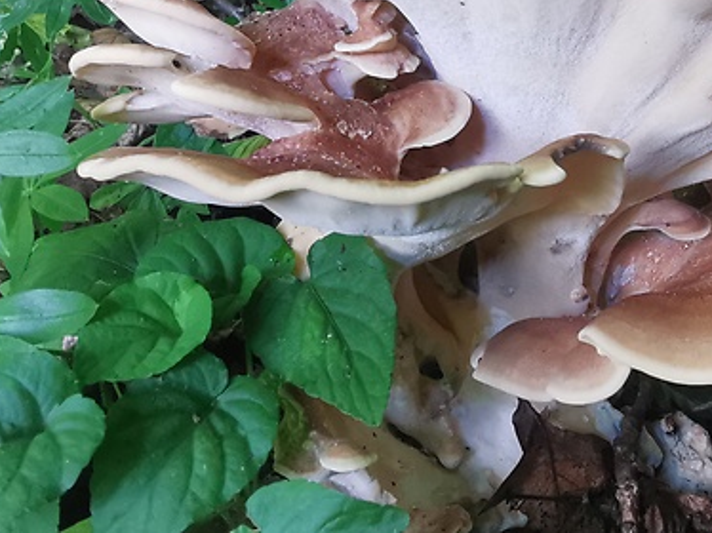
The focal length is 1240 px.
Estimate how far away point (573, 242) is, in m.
0.545
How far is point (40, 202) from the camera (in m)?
0.501
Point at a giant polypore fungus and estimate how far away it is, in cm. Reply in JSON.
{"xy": [549, 63], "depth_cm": 49.1}
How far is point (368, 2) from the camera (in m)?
0.495
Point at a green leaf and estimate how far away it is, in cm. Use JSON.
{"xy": [330, 328], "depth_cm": 45.4}
